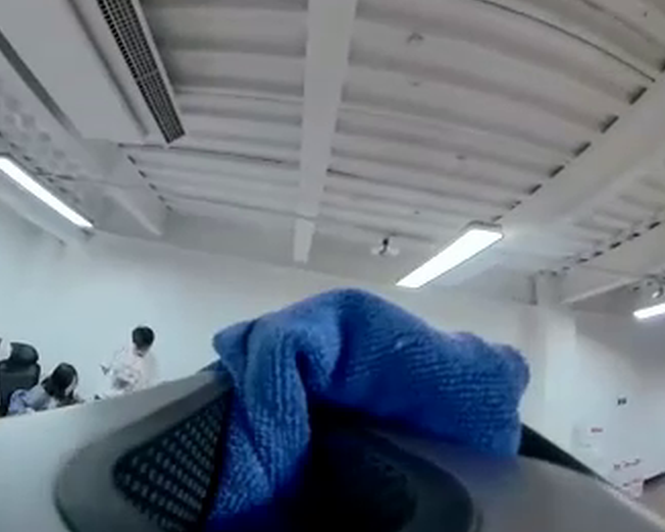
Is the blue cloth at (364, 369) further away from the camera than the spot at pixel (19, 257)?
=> No.
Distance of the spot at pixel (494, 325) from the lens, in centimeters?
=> 345.0 cm.
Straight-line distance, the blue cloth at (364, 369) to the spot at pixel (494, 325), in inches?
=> 153.2 in.
